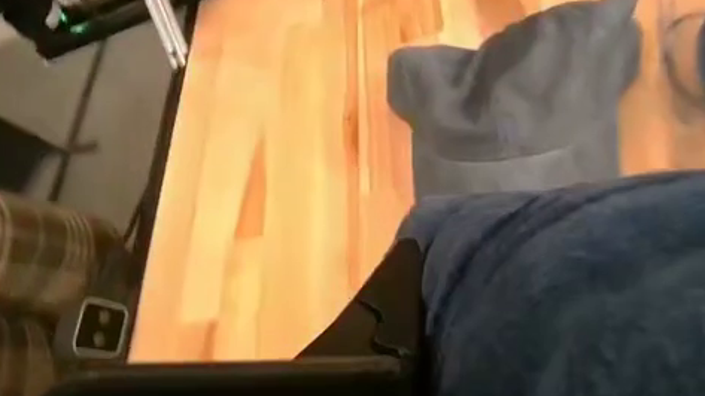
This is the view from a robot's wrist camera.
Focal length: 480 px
The distance from the camera to the cloth at x=643, y=295 is 0.055 meters.
The image puts the spot at x=438, y=164 at a depth of 0.338 meters.
The spot at x=82, y=154 sits deeper in the scene than the spot at x=669, y=75, by 1.799 meters.
